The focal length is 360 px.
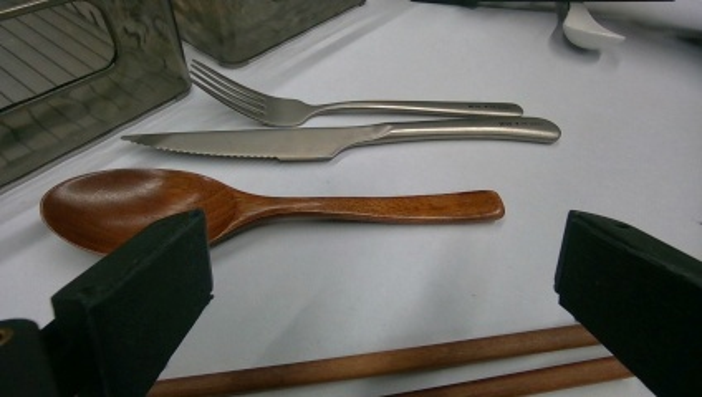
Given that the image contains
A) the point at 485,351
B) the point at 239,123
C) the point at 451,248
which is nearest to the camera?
the point at 485,351

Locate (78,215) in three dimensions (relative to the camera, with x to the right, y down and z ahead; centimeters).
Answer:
(-9.5, 0.6, 12.5)

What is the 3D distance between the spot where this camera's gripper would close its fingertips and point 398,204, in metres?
0.047

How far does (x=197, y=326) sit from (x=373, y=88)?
0.163 m

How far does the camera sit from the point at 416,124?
195mm

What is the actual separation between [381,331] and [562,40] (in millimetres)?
297

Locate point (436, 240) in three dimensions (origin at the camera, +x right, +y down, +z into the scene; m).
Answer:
(0.038, 0.019, 0.156)

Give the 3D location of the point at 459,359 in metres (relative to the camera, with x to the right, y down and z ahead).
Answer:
(0.038, 0.056, 0.122)

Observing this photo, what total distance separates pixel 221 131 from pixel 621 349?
0.554 feet

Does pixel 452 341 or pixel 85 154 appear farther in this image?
pixel 85 154

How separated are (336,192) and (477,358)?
0.287ft

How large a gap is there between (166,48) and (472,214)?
0.539ft

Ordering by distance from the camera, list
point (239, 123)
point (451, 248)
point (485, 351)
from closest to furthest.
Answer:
point (485, 351) < point (451, 248) < point (239, 123)

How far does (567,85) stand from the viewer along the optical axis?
0.252 metres

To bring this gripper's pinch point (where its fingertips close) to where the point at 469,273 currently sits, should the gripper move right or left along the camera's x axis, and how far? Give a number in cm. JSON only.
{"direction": "right", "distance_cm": 3.9}

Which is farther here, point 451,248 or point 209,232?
point 451,248

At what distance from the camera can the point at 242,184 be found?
0.163 meters

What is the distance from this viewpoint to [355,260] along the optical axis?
14.5 cm

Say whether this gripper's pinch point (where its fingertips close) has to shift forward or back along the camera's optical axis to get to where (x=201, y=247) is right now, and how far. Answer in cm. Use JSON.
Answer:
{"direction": "back", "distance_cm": 3.4}

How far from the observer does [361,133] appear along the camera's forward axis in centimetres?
18.8

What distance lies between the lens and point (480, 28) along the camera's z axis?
29.3cm

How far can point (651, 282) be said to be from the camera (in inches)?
2.52

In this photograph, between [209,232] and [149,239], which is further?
[209,232]

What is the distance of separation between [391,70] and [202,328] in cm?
18.9

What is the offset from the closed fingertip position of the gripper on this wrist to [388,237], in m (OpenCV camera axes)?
(0.006, 0.010, 0.041)

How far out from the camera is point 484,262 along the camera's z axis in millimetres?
152

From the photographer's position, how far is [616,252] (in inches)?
2.77
